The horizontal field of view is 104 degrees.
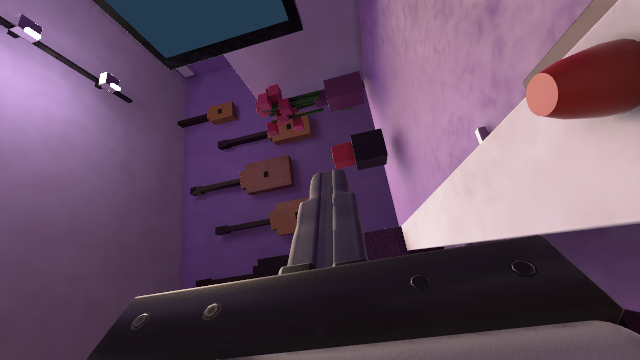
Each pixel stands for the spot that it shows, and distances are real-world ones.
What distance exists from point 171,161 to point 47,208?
6.373ft

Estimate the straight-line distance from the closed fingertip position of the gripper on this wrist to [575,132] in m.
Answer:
0.152

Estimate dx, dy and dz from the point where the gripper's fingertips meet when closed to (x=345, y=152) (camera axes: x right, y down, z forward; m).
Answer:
(0.100, -0.119, 0.906)

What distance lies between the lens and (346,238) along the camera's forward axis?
9.2cm

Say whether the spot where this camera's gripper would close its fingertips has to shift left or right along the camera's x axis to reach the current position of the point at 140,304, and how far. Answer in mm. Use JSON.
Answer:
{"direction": "left", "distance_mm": 58}

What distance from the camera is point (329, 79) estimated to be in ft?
4.961

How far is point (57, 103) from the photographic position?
9.187ft

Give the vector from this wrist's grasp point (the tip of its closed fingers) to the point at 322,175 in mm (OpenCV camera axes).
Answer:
(-6, -6, -8)

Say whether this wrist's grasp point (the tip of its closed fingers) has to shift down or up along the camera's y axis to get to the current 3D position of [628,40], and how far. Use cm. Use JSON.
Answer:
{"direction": "up", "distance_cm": 6.7}

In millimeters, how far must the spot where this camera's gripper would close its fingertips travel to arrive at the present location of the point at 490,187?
207

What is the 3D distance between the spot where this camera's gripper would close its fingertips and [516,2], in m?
0.253

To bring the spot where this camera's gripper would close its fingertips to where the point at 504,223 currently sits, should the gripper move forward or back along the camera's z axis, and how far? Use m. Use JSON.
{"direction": "forward", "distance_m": 0.100}

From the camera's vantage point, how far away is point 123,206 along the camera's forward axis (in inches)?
130.66

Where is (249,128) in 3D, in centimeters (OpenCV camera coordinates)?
(-128.6, -94.0, 458.5)

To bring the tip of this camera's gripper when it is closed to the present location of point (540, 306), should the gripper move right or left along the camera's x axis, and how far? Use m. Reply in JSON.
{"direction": "right", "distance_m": 0.032}

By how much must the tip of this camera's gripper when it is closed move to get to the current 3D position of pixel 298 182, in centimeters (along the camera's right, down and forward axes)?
(-35.7, 3.7, 394.0)

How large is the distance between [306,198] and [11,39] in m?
3.569

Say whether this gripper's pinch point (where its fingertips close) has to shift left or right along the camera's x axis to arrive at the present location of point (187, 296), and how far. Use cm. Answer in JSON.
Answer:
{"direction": "left", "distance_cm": 4.3}

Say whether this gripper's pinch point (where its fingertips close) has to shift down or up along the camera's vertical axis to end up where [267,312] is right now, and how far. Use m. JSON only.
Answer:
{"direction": "down", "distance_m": 0.027}

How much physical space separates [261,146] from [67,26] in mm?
2783
